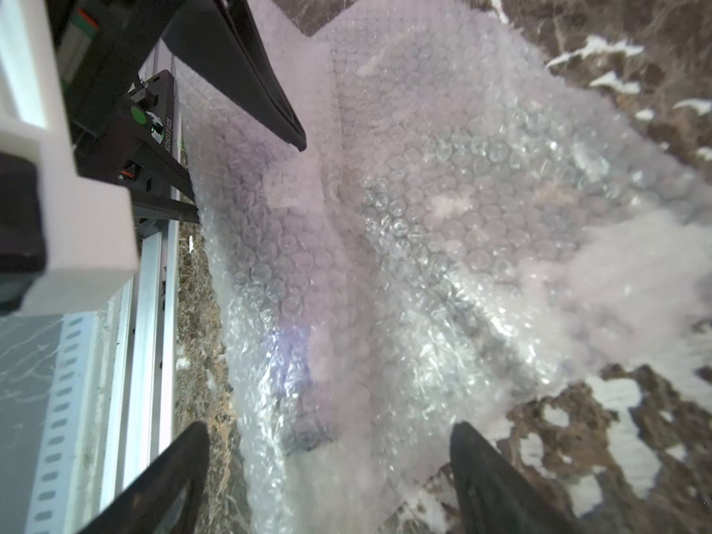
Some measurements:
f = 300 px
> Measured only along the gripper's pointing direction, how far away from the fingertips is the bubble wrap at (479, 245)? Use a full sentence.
The approach-axis offset between the TCP and the bubble wrap at (479, 245) is 8.7 cm.
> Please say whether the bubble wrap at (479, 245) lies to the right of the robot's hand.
Yep.
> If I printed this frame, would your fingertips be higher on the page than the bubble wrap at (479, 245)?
Nope.
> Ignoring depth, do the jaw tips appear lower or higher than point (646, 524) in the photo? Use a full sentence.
In the photo, the jaw tips appear higher than point (646, 524).
